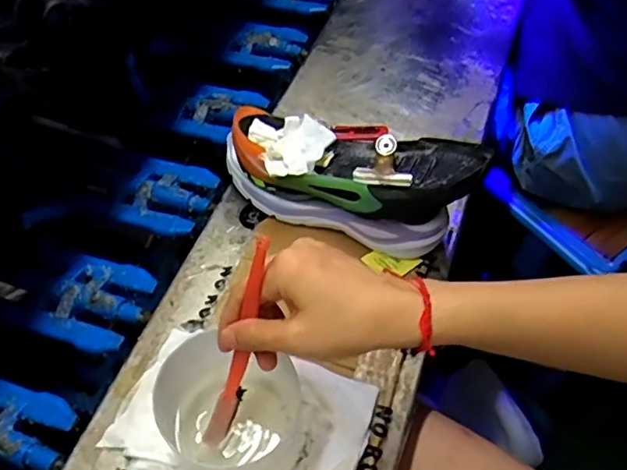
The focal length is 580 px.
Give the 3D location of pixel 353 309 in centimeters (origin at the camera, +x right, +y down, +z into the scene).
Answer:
(2.3, 4.3, 33.1)

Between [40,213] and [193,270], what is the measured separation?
0.165 meters

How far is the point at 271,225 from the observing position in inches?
22.37

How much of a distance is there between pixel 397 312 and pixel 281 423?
166 millimetres

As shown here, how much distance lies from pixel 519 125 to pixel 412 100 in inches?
9.21

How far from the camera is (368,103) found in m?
0.682

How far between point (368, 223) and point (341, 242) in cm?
4.7

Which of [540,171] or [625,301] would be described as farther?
[540,171]

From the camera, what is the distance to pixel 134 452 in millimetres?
440

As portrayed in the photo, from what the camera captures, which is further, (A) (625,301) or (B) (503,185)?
(B) (503,185)

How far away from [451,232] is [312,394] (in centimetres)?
21.7

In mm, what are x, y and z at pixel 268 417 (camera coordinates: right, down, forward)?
(-34, 139, 444)

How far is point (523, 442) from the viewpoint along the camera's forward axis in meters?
0.939

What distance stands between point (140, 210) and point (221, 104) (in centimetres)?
17.7

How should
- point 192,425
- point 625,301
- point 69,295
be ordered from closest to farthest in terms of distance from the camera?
point 625,301, point 192,425, point 69,295

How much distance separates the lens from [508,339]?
34.1 centimetres

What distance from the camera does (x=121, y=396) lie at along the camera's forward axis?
18.84 inches

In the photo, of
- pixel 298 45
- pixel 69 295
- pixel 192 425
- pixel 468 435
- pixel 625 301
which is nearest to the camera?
pixel 625 301

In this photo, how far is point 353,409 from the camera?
453 mm

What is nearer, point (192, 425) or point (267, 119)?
point (192, 425)

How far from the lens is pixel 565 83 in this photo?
0.777 meters

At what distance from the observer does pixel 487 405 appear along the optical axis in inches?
37.20

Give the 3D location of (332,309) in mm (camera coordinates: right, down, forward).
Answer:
(11, 42, 331)
